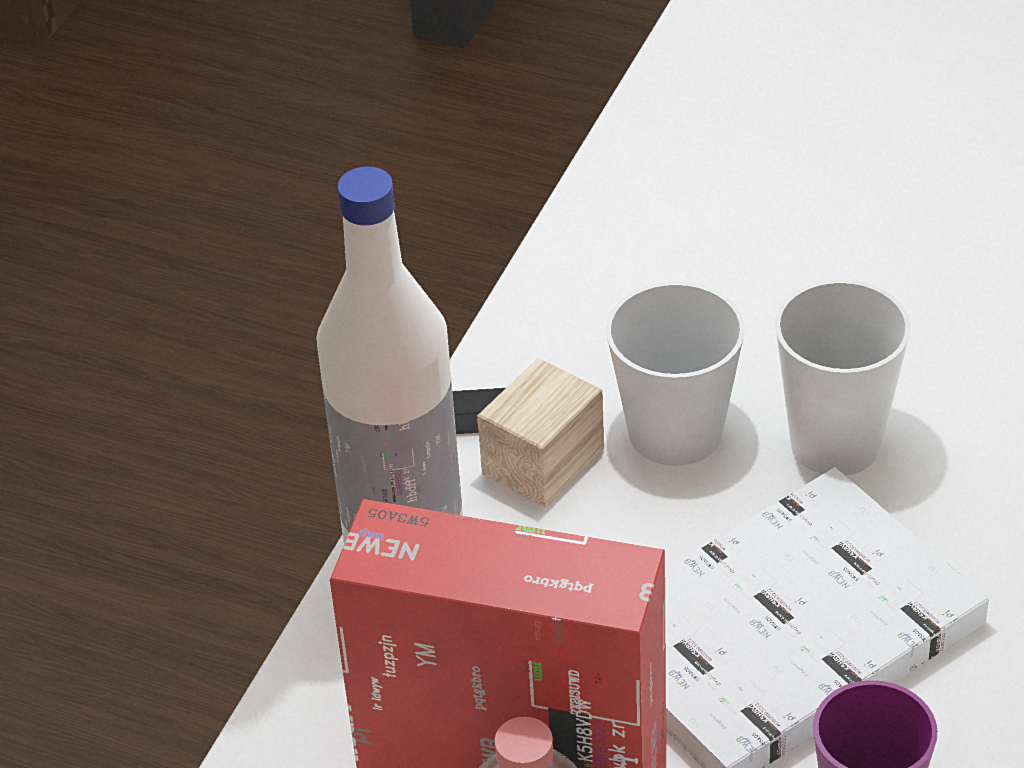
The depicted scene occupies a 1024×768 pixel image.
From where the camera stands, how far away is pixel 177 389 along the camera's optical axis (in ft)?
9.710

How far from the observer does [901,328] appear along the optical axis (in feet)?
5.432

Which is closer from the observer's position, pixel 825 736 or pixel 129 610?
pixel 825 736

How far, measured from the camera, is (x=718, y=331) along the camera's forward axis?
1703mm

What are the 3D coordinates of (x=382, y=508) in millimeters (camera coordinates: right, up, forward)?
(-70, -67, 1430)

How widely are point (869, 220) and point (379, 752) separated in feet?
1.952

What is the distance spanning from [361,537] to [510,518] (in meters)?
0.284

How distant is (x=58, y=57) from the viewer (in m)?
3.399

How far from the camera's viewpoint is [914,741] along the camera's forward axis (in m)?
1.478

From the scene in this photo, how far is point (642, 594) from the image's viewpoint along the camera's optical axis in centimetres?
137.8

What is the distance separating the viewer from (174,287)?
3079 millimetres

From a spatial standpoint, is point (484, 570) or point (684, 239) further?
point (684, 239)

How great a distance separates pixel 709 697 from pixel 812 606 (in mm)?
93

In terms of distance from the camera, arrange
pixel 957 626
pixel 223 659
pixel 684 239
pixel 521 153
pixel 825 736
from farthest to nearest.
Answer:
pixel 521 153 → pixel 223 659 → pixel 684 239 → pixel 957 626 → pixel 825 736

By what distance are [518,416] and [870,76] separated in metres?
0.481

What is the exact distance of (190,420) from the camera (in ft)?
9.593

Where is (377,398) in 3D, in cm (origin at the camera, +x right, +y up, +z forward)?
(-7.7, -0.8, 152.6)
